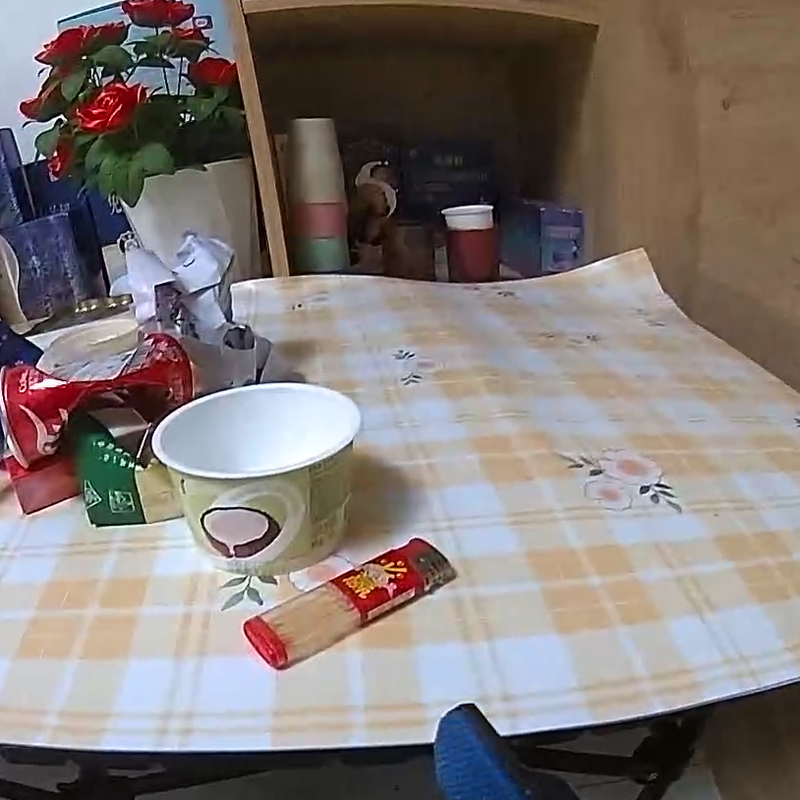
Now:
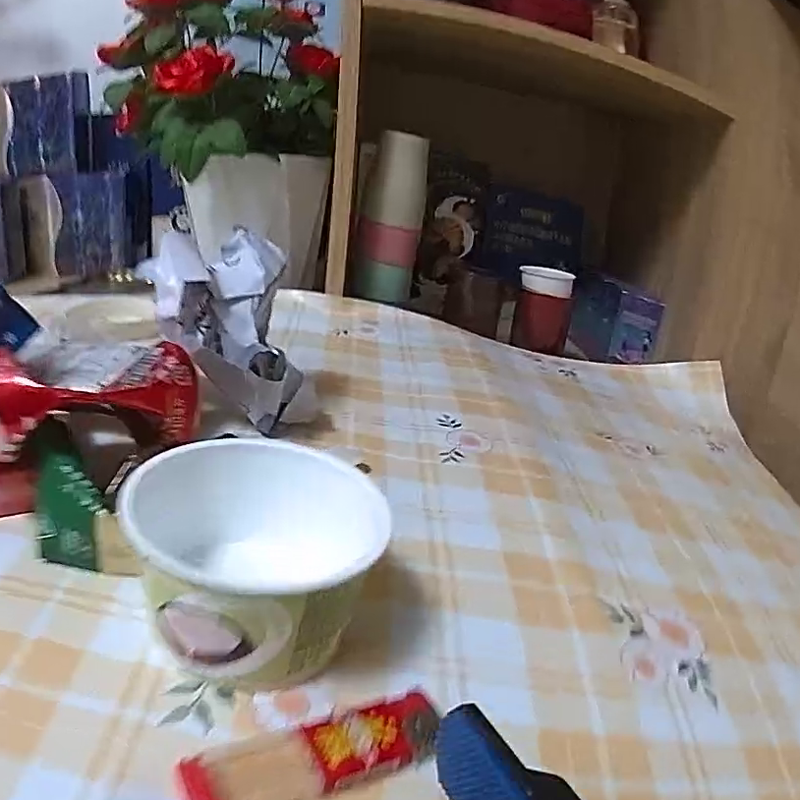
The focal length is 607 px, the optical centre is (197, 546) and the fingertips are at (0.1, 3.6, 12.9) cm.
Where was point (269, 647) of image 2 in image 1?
[292, 523]
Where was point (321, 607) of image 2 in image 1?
[324, 483]
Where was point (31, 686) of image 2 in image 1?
[114, 610]
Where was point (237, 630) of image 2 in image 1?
[263, 517]
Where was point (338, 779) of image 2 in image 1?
[370, 611]
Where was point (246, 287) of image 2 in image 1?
[206, 279]
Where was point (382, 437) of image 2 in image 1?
[349, 379]
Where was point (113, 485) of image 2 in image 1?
[141, 449]
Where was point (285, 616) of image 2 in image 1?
[298, 495]
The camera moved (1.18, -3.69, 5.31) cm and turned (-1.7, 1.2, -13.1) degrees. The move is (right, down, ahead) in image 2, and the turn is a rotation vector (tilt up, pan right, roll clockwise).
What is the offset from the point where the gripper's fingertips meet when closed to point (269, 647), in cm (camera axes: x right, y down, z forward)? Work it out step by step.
In image 1: (292, 523)
Lens distortion: small
Without the rotation = (292, 523) rotated by (1.7, -1.2, 13.1) degrees = (284, 526)
Parallax in y = 526 - 647 = -121 px
Pixels from centre = 526 - 546 = -20 px
Depth = (focal length * move down - pixels from centre * move ahead) / parallax = (607 * (-3.69) - (-20) * 5.31) / (-121) = (-2239.83 - (-106.2)) / (-121) = -2133.63 / (-121) = 17.6 cm
Right of the camera = (x - centre x) * depth / focal length = (269 - 197) * 17.6 / 607 = 2.1 cm
Down from the camera = (y - centre y) * depth / focal length = (647 - 546) * 17.6 / 607 = 2.9 cm
Offset = (right, down, depth) - fingertips = (2.1, 2.9, 17.6) - (0.1, 3.6, 12.9) = (2.0, -0.7, 4.7) cm
Between the fingers? no
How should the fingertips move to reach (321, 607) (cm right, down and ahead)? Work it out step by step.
In image 1: (324, 483)
Lens distortion: small
Without the rotation = (324, 483) rotated by (1.7, -1.2, 13.1) degrees = (324, 494)
Parallax in y = 494 - 607 = -113 px
Pixels from centre = 494 - 546 = -52 px
Depth = (focal length * move down - pixels from centre * move ahead) / parallax = (607 * (-3.69) - (-52) * 5.31) / (-113) = (-2239.83 - (-276.12)) / (-113) = -1963.71 / (-113) = 17.4 cm
Right of the camera = (x - centre x) * depth / focal length = (321 - 197) * 17.4 / 607 = 3.6 cm
Down from the camera = (y - centre y) * depth / focal length = (607 - 546) * 17.4 / 607 = 1.7 cm
Offset = (right, down, depth) - fingertips = (3.6, 1.7, 17.4) - (0.1, 3.6, 12.9) = (3.5, -1.9, 4.5) cm
Between the fingers? no
